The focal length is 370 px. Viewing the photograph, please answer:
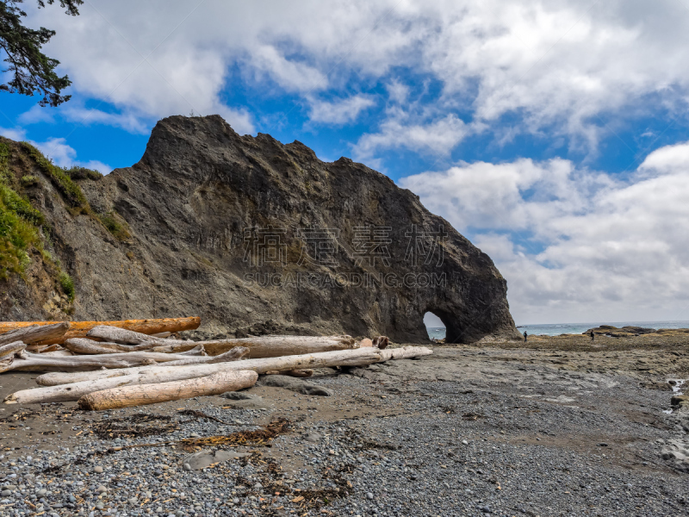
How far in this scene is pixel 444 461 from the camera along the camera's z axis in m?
4.30

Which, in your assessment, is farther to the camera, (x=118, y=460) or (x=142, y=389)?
(x=142, y=389)

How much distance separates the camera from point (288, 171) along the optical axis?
30.1m

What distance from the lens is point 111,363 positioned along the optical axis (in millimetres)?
7406

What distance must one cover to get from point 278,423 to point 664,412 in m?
7.88

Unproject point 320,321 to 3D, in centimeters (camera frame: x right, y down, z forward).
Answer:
(-175, 467, 2738)

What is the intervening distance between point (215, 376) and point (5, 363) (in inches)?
142

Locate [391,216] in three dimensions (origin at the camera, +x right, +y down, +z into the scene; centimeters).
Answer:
(447, -397, 3534)

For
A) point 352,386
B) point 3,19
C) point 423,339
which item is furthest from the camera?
point 423,339

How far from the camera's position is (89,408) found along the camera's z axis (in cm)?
516

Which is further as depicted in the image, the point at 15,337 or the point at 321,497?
the point at 15,337

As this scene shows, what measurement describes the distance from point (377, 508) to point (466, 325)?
34.3 metres

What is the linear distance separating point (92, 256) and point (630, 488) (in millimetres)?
18984

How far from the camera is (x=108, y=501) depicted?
287 cm

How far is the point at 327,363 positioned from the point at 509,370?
6.26 meters

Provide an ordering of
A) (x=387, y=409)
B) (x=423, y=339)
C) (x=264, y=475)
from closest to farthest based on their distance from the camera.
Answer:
(x=264, y=475), (x=387, y=409), (x=423, y=339)

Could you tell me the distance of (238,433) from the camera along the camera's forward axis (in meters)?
4.64

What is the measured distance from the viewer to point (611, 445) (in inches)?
208

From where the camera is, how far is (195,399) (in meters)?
6.12

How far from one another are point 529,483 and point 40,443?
16.7 ft

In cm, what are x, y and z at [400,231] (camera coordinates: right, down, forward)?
(532, -256, 3503)

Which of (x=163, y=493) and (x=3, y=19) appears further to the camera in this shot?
(x=3, y=19)

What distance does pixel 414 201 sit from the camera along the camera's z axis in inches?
1431
